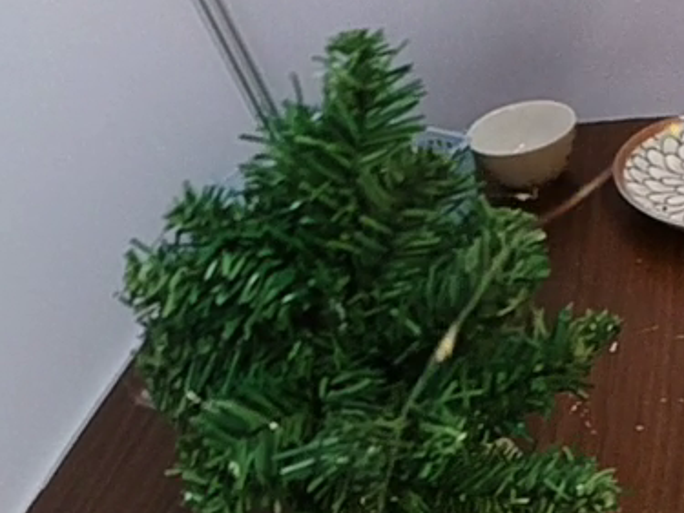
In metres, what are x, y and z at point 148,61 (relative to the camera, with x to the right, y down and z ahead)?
(-0.258, -0.267, 0.776)

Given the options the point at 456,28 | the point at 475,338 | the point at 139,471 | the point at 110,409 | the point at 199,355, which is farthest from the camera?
the point at 456,28

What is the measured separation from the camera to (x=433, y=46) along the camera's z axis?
31.17 inches

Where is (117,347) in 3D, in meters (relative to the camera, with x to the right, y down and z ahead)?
(-0.273, 0.105, 0.706)

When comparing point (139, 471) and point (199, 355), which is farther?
point (139, 471)

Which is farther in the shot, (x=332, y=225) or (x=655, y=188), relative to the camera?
(x=655, y=188)

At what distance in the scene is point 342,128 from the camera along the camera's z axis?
0.677 ft

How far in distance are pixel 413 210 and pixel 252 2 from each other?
74.3 cm

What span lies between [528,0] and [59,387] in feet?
2.352

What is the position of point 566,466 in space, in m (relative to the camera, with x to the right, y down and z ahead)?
(0.082, 0.075, 0.203)

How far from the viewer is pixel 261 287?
0.703 feet

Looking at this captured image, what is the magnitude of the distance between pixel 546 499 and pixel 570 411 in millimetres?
213

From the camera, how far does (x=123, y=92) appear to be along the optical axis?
73.8 cm

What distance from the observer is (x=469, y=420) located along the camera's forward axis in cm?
18.4

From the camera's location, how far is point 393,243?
0.726 ft

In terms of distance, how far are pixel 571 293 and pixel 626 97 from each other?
1.237 feet

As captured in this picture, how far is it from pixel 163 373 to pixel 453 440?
0.112m

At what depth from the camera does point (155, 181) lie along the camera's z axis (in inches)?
30.65

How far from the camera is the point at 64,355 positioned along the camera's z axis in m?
0.643

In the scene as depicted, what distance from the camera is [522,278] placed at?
0.193 m

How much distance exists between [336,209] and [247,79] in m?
0.756

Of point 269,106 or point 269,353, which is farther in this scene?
point 269,106

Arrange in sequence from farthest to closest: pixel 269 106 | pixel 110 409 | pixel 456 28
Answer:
pixel 269 106 > pixel 456 28 > pixel 110 409
